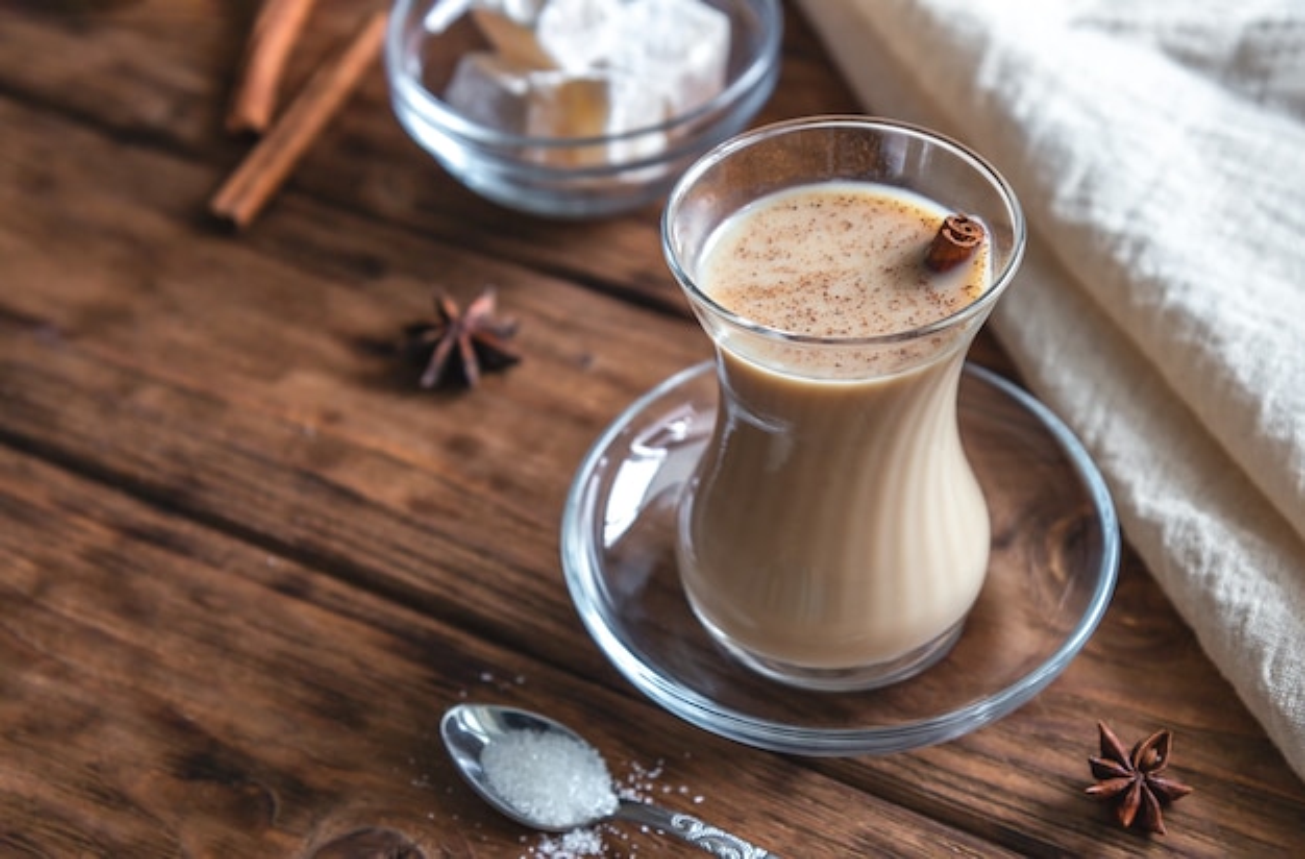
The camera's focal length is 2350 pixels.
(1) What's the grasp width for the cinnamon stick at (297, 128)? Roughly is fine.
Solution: about 9mm
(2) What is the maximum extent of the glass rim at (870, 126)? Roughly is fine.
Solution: about 62mm
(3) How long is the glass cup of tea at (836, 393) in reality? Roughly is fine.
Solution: about 99mm
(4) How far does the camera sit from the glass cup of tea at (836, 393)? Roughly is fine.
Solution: about 390mm
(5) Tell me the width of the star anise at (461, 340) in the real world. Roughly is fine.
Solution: about 23mm
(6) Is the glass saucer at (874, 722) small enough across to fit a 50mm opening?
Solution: no
